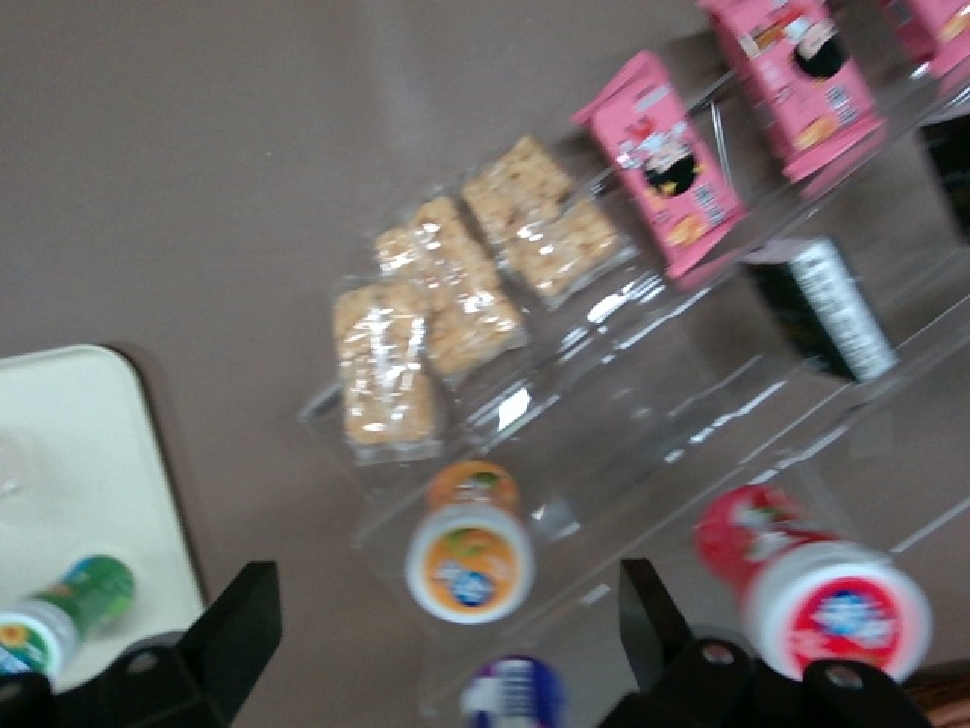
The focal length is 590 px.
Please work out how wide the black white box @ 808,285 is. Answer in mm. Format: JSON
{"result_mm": 42}
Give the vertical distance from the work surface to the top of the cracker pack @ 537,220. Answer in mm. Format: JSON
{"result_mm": 60}
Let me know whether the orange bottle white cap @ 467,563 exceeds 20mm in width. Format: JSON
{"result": true}
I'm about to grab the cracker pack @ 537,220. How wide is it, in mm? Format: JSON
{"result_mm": 68}
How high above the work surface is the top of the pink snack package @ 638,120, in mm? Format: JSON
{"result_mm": 67}
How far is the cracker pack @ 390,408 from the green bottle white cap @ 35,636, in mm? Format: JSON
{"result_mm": 267}
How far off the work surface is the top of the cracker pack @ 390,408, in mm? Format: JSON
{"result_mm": 62}
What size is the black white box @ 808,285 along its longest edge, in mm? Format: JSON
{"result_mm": 79}
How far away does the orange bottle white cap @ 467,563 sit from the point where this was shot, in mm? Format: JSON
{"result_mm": 263}
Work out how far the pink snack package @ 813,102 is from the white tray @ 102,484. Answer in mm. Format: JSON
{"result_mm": 545}
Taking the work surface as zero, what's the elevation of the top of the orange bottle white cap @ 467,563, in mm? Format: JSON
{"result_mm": 172}
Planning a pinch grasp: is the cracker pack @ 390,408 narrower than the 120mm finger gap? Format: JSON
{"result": true}
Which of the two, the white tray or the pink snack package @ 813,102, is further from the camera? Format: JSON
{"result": "white tray"}
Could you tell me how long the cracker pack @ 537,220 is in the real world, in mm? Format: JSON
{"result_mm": 103}
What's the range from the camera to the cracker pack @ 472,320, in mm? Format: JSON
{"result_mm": 367}
